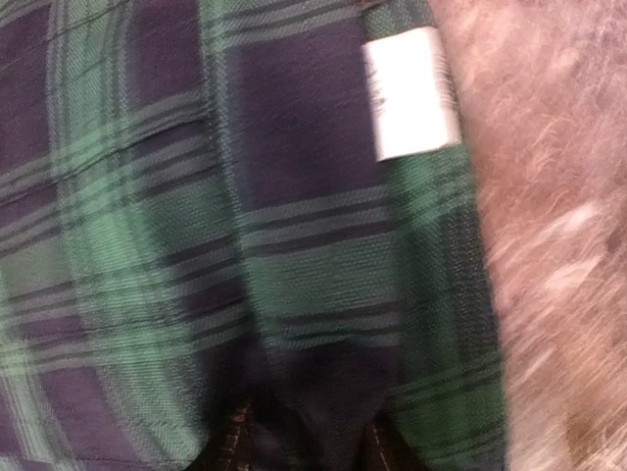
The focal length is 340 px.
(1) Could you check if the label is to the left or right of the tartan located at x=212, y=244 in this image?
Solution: Right.
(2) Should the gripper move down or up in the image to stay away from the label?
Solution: Down.
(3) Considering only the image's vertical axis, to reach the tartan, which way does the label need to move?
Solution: Down.
